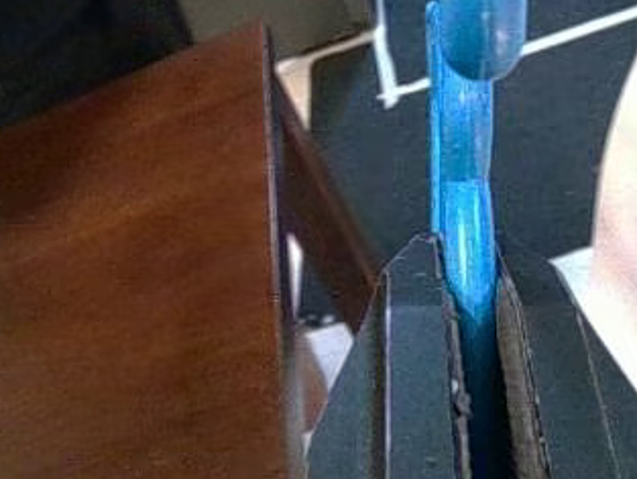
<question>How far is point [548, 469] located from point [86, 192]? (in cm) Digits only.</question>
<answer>45.6</answer>
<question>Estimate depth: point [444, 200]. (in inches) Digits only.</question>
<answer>3.6</answer>
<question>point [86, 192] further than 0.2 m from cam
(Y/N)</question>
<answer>Y</answer>
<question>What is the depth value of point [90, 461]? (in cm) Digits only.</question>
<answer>33.8</answer>
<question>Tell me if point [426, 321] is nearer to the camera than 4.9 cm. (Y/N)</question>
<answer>N</answer>
